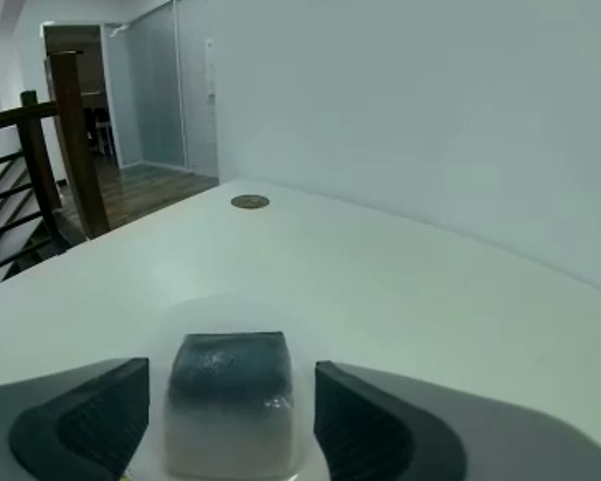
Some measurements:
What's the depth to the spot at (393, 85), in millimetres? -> 325 mm
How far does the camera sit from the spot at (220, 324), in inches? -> 7.1 in
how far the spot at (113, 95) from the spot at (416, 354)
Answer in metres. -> 4.925 m
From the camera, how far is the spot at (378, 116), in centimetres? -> 35.3 cm
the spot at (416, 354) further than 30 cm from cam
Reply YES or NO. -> NO
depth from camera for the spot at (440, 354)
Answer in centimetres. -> 18.6 cm
